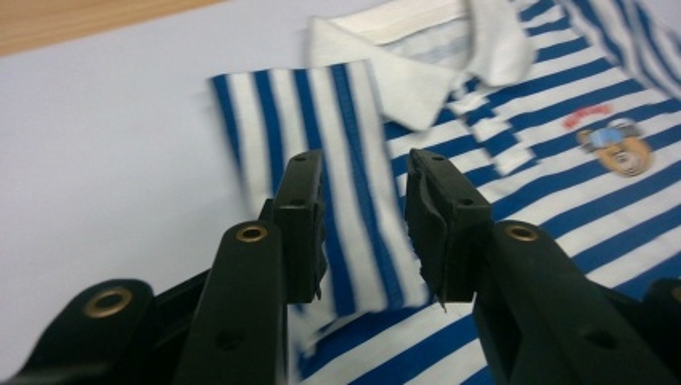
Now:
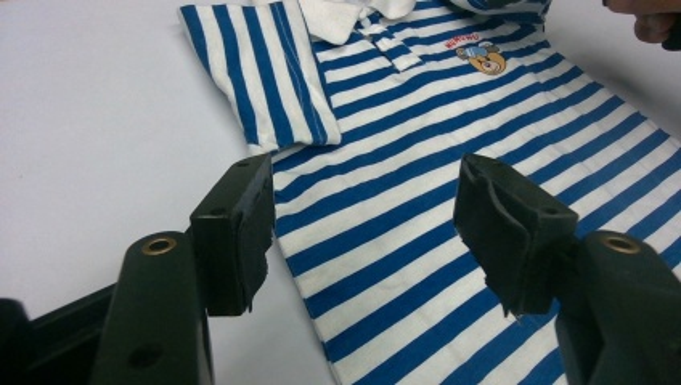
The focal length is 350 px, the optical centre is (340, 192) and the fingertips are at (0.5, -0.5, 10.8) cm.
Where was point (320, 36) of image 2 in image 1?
[396, 116]
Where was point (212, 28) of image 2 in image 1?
[251, 100]
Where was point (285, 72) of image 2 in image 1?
[344, 175]
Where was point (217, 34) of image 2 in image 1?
[256, 108]
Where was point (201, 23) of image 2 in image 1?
[237, 94]
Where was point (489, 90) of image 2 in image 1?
[626, 205]
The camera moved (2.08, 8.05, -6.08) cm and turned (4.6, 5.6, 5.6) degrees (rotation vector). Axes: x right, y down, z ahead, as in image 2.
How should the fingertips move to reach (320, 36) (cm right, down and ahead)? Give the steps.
In image 1: (396, 116)
Lens distortion: small
Corrected for the turn = (396, 116) rotated by (-4.6, -5.6, -5.6) degrees = (355, 142)
Disparity in y = 142 - 36 = 106 px
Pixels from centre = 142 - 192 = -50 px
Depth = (focal length * move down - pixels from centre * move ahead) / disparity = (350 * 8.05 - (-50) * (-6.08)) / 106 = (2817.5 - 304) / 106 = 2513.5 / 106 = 23.7 cm
Right of the camera = (x - centre x) * depth / focal length = (320 - 340) * 23.7 / 350 = -1.4 cm
Down from the camera = (y - centre y) * depth / focal length = (36 - 192) * 23.7 / 350 = -10.6 cm
Offset = (right, down, depth) - fingertips = (-1.4, -10.6, 23.7) - (0.5, -0.5, 10.8) = (-1.9, -10.1, 12.9) cm
Between the fingers? no
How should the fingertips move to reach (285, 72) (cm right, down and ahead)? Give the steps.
In image 1: (344, 175)
Lens distortion: small
Corrected for the turn = (344, 175) rotated by (-4.6, -5.6, -5.6) degrees = (309, 204)
Disparity in y = 204 - 72 = 132 px
Pixels from centre = 204 - 192 = 12 px
Depth = (focal length * move down - pixels from centre * move ahead) / disparity = (350 * 8.05 - 12 * (-6.08)) / 132 = (2817.5 - (-72.96)) / 132 = 2890.46 / 132 = 21.9 cm
Right of the camera = (x - centre x) * depth / focal length = (285 - 340) * 21.9 / 350 = -3.4 cm
Down from the camera = (y - centre y) * depth / focal length = (72 - 192) * 21.9 / 350 = -7.5 cm
Offset = (right, down, depth) - fingertips = (-3.4, -7.5, 21.9) - (0.5, -0.5, 10.8) = (-3.9, -7.0, 11.1) cm
Between the fingers? no
